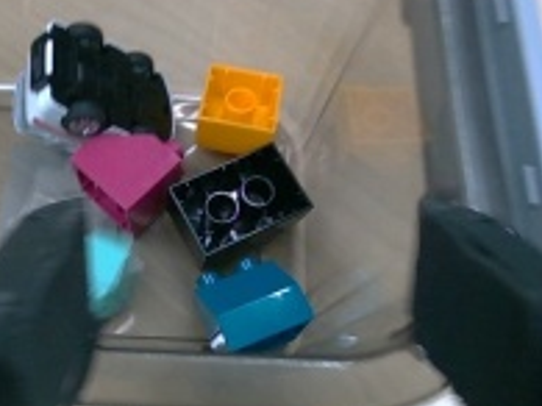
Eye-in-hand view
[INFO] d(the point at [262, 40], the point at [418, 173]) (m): 0.168
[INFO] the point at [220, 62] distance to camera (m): 0.289
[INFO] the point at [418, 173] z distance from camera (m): 0.152
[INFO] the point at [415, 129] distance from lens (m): 0.155
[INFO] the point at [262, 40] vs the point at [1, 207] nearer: point at [1, 207]
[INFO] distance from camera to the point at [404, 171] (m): 0.160
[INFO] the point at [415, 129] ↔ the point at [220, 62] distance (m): 0.155
